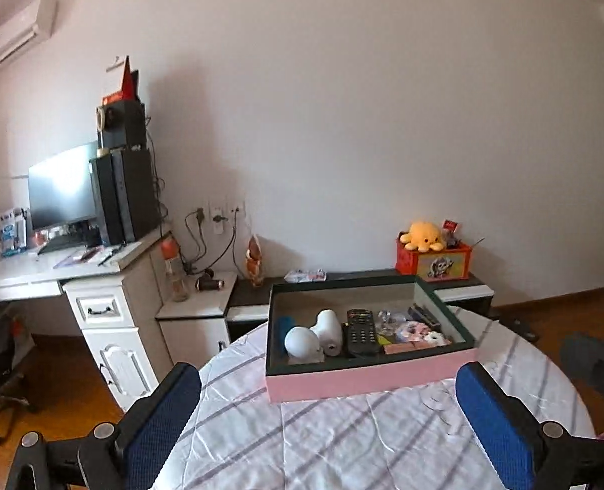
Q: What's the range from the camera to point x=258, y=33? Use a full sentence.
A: From the lens, point x=258, y=33 is about 117.2 cm away.
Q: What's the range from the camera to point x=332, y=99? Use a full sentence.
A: From the lens, point x=332, y=99 is about 127.7 cm away.
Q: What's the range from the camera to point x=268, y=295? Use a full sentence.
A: From the lens, point x=268, y=295 is about 131.6 cm away.
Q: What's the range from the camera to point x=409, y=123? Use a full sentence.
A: From the lens, point x=409, y=123 is about 131.8 cm away.
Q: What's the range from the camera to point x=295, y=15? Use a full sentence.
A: From the lens, point x=295, y=15 is about 115.2 cm away.
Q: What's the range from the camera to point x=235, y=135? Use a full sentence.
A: From the lens, point x=235, y=135 is about 130.1 cm away.
